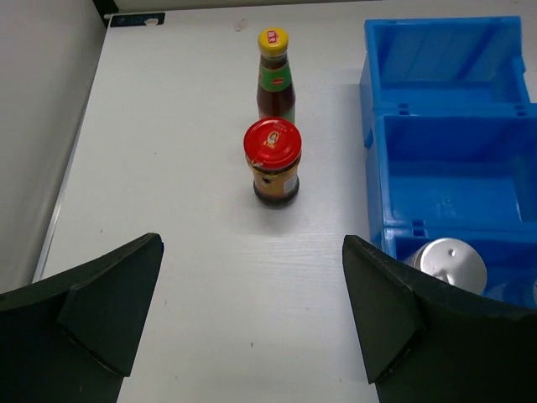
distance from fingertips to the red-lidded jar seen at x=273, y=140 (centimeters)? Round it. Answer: approx 24 cm
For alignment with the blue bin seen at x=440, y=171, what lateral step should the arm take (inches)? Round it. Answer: Approximately 10 in right.
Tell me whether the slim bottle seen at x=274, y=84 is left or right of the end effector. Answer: Right!
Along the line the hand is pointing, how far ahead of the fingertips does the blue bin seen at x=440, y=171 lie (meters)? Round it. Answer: About 0.26 m.
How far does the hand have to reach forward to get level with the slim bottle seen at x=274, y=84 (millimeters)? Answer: 280 mm from the fingertips.
